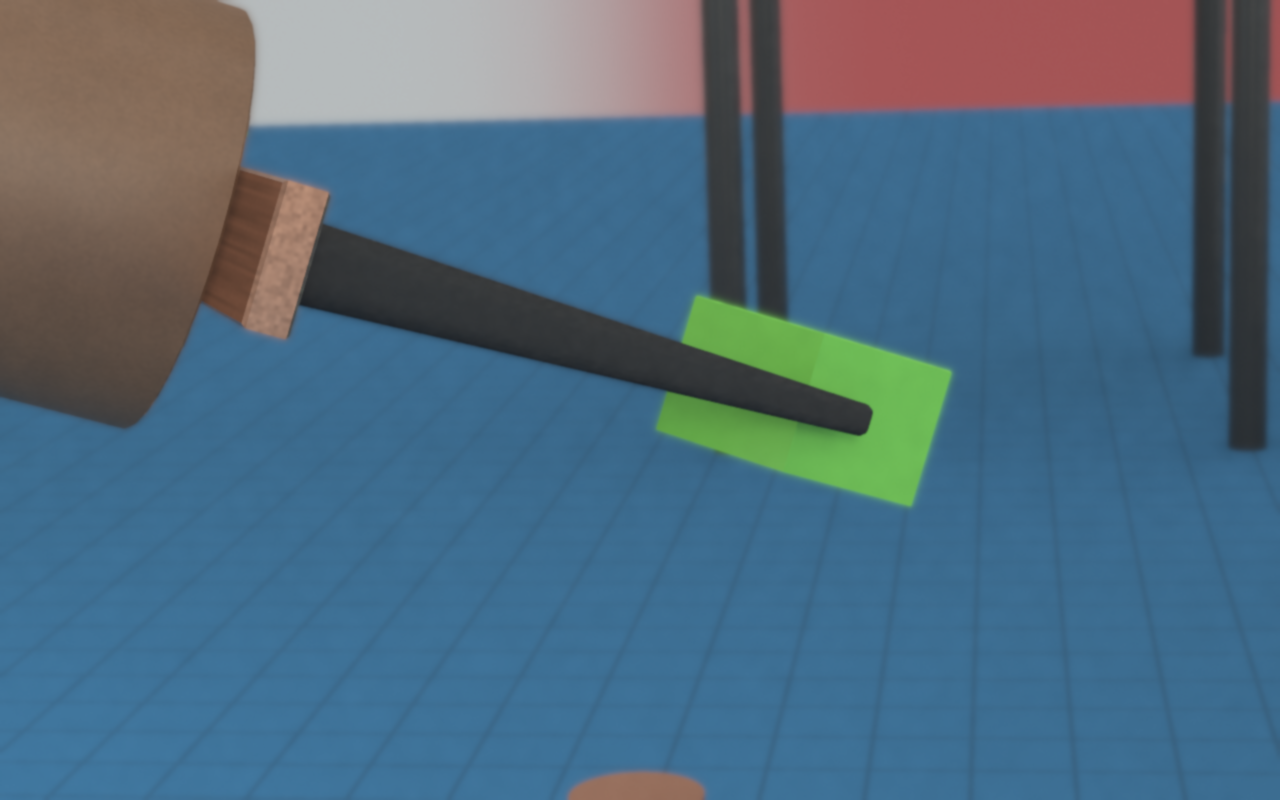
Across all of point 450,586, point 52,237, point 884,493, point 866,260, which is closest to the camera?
point 52,237

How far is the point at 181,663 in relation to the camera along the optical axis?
1513 mm

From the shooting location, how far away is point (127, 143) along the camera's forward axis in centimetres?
32.9

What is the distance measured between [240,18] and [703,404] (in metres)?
0.086

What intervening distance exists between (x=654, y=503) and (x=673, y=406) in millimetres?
1475

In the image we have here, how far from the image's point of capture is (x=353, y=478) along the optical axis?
1.970m

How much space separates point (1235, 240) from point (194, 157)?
1670 mm

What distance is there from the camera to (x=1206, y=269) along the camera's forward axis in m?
2.307

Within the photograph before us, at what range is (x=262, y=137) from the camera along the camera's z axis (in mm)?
4700

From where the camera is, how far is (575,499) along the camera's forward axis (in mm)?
1878

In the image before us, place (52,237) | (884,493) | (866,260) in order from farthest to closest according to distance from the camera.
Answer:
(866,260)
(884,493)
(52,237)

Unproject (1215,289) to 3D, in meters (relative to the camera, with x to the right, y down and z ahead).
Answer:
(0.497, -0.095, 2.310)

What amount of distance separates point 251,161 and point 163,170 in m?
4.018

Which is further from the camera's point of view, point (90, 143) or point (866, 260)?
point (866, 260)

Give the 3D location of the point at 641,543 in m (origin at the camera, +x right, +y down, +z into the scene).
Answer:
(0.001, 0.094, 1.747)

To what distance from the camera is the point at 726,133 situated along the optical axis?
1.957 meters

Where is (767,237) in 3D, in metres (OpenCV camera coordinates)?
(0.112, -0.143, 2.351)

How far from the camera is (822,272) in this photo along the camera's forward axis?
2.892 meters

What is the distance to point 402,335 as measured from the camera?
258.6 cm

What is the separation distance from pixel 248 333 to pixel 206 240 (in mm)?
2321

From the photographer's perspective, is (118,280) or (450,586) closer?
(118,280)

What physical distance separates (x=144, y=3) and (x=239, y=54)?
0.014 m
